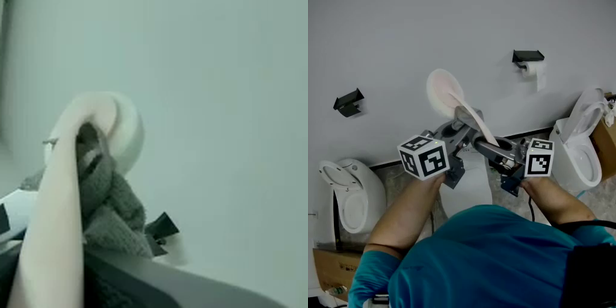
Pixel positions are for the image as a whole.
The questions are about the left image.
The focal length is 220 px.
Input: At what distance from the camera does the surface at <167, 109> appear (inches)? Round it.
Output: around 29 in
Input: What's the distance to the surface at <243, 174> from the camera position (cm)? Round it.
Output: around 67 cm
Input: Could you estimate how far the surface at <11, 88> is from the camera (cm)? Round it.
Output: around 129 cm
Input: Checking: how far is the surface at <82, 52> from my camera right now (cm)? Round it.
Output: around 83 cm
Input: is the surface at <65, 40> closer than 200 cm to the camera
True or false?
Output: true
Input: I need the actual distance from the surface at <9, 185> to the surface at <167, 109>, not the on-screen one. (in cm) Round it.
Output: around 151 cm
